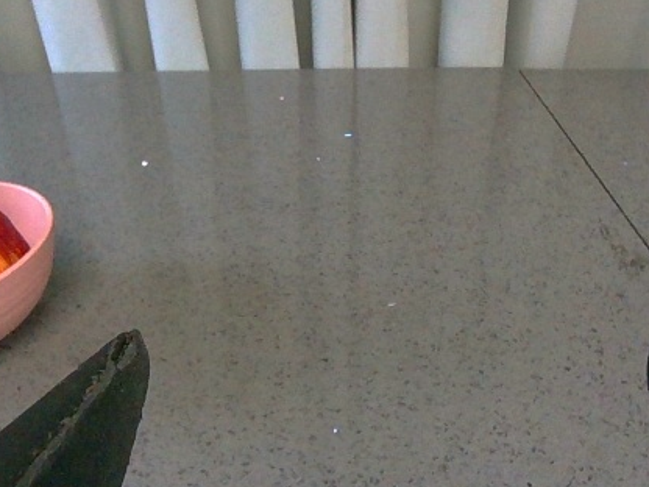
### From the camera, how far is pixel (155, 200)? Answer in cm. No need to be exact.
45 centimetres

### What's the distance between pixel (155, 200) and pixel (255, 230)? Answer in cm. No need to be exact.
9 centimetres

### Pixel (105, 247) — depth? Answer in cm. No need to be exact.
40 centimetres

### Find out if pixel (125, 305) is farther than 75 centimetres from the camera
no

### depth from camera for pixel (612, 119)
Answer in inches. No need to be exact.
22 inches

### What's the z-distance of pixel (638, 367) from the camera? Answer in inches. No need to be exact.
12 inches

